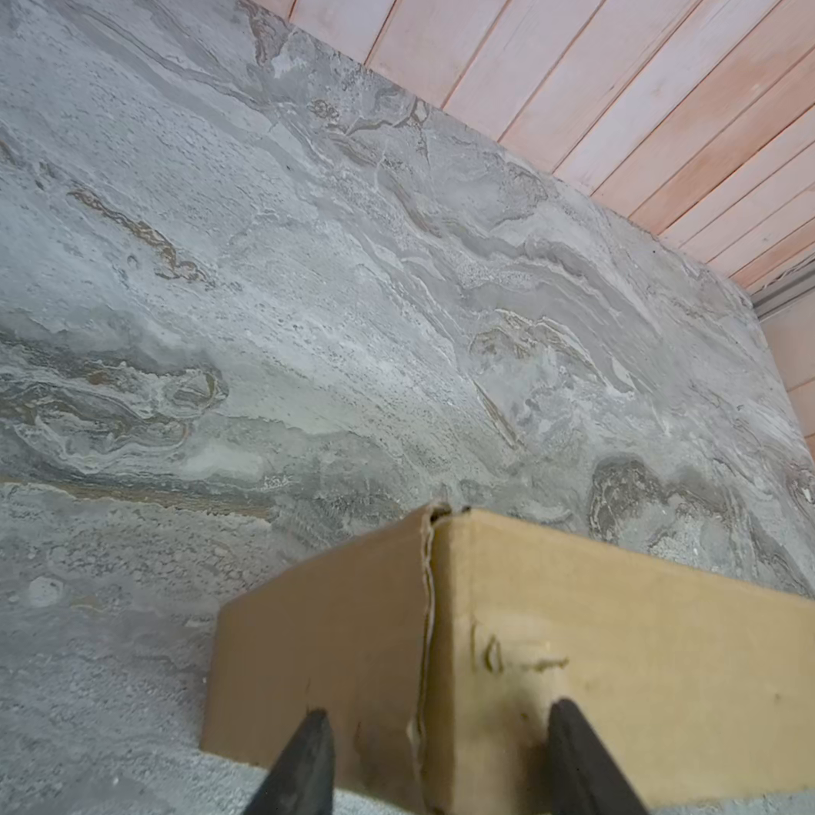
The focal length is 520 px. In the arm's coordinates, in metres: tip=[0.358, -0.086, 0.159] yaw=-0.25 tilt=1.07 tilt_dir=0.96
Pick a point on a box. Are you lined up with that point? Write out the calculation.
Box: at (673, 682)
Where the gripper would land if lowered vertically: (433, 737)
Gap right in the picture ≈ 0.056 m
Gap up in the picture ≈ 0.009 m
Picture right, in the arm's axes = (cos(yaw), sin(yaw)) = (cos(-0.25), sin(-0.25)) = (0.969, -0.247)
Picture up, in the arm's axes = (-sin(yaw), cos(yaw)) = (0.247, 0.969)
Move = gap right × picture right + gap up × picture up = 0.056 × (0.969, -0.247) + 0.009 × (0.247, 0.969) = (0.056, -0.005) m
Goal = tip + move = (0.358, -0.086) + (0.056, -0.005) = (0.414, -0.091) m
Distance to move = √(0.056² + (-0.005)²) = 0.056 m
Lined up (within 0.02 m)? 0.056 ≥ 0.02, so no
